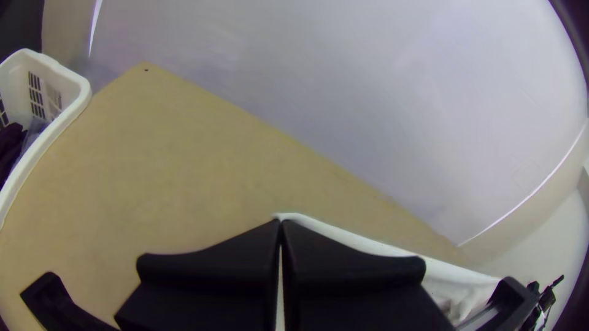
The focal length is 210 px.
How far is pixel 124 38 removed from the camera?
14.60 inches

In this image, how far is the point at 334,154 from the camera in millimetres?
542

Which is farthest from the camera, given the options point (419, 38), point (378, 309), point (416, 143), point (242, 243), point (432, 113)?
point (416, 143)

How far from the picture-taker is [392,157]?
51.8cm

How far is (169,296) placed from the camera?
0.04m

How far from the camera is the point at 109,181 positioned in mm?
170

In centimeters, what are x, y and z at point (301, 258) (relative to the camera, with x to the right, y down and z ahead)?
(0.6, 2.4, 5.2)

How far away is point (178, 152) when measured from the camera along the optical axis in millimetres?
239

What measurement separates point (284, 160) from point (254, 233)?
10.08 inches

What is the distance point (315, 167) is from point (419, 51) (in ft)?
1.11

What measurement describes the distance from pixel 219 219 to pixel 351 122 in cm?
38.3

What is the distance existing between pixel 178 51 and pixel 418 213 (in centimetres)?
91.4

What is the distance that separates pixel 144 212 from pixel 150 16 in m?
0.47

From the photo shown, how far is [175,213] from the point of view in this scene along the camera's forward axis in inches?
7.74

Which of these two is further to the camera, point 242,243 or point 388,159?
point 388,159

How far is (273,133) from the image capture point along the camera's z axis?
1.168ft

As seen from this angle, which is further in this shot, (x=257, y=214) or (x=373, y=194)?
(x=373, y=194)

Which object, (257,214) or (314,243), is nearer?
(314,243)

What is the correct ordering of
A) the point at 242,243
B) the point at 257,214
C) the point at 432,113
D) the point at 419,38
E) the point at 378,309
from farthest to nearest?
the point at 432,113, the point at 419,38, the point at 257,214, the point at 242,243, the point at 378,309

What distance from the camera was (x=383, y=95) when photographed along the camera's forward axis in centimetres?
41.0

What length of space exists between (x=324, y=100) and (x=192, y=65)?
0.32 meters

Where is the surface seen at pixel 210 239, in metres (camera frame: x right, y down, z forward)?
(-0.071, 0.072, 0.201)

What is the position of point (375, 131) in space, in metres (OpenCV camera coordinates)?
(0.234, -0.093, 0.475)
